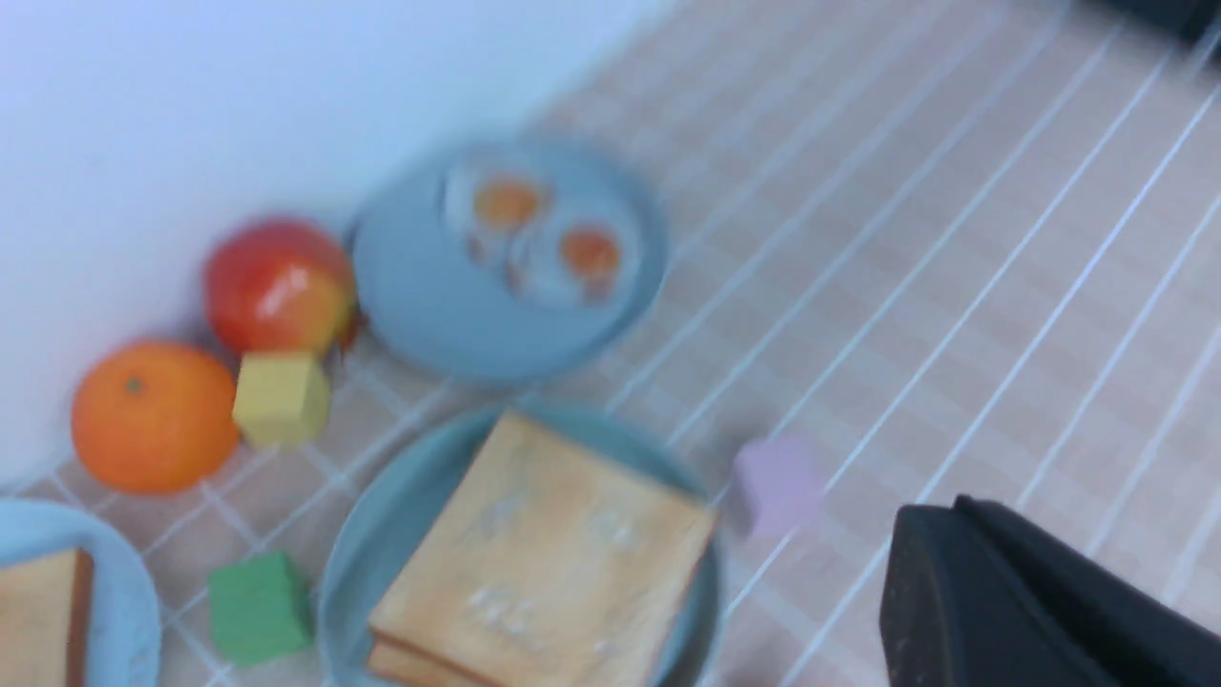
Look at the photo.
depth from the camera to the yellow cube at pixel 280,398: 43.6 cm
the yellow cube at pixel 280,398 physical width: 5.1 cm
